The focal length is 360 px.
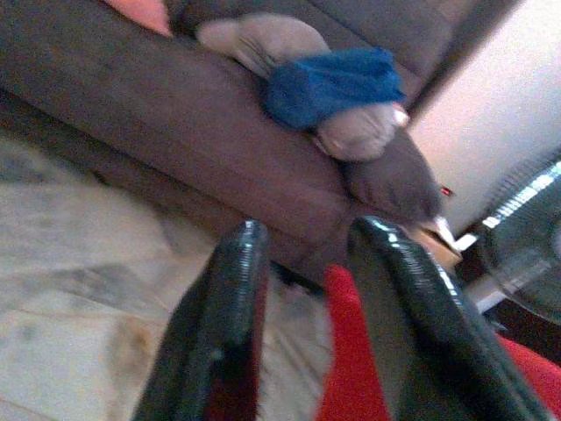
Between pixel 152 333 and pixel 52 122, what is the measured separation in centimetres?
61.0

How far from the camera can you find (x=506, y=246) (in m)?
0.71

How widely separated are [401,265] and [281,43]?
3.788 ft

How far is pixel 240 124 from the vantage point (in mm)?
919

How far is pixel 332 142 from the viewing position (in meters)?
1.00

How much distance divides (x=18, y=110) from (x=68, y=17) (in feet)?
0.88

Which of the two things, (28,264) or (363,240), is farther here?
(28,264)

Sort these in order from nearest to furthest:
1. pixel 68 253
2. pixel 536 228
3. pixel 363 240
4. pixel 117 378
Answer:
1. pixel 363 240
2. pixel 536 228
3. pixel 117 378
4. pixel 68 253

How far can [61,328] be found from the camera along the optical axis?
2.563 feet

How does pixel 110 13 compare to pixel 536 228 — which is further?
pixel 110 13

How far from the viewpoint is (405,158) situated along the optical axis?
39.88 inches

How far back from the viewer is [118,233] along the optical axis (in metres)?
1.00

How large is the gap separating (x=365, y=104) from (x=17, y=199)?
951 mm

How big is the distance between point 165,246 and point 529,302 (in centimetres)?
91.9

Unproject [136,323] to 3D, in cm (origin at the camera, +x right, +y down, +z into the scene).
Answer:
(-36.4, 27.9, 86.8)

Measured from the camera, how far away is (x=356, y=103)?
0.97m

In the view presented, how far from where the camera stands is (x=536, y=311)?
2.291 ft

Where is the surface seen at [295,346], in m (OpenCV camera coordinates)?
(0.036, 0.411, 1.068)

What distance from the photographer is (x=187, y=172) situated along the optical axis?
93.0cm

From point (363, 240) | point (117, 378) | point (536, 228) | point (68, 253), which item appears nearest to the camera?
point (363, 240)

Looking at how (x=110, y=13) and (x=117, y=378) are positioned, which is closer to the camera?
(x=117, y=378)

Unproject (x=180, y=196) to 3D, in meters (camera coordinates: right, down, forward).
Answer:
(-0.296, -0.038, 1.009)

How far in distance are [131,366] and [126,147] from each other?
53.3 centimetres
